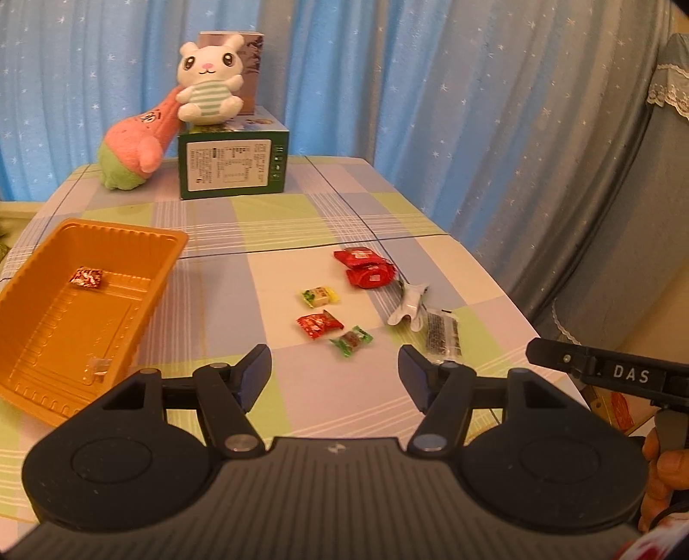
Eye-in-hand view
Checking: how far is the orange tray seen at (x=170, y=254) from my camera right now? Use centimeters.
approximately 32.9 centimeters
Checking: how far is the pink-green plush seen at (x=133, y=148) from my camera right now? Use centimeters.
approximately 48.6 centimeters
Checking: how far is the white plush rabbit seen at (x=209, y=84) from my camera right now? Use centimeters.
approximately 46.3 centimeters
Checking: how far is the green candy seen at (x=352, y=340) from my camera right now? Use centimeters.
approximately 35.4 centimeters
